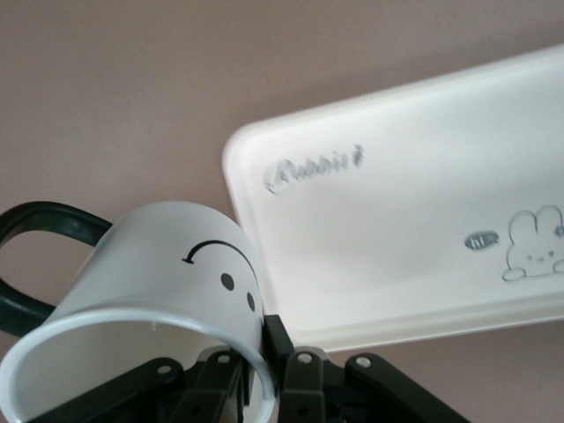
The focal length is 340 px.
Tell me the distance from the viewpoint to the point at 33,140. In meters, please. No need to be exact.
about 0.32 meters
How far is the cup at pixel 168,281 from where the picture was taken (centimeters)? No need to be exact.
about 11 centimeters
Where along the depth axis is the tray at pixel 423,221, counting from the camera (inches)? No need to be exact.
about 12 inches
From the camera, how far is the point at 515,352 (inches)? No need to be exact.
about 13 inches
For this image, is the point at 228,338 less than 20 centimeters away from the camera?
yep
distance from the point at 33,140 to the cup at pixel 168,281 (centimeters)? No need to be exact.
about 30 centimeters
